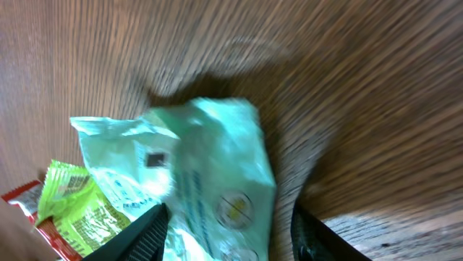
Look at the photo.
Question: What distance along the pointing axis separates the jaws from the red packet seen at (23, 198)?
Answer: 10.0 centimeters.

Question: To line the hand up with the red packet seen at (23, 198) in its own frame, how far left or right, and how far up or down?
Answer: Left by 19.5 centimeters, down by 7.9 centimeters.

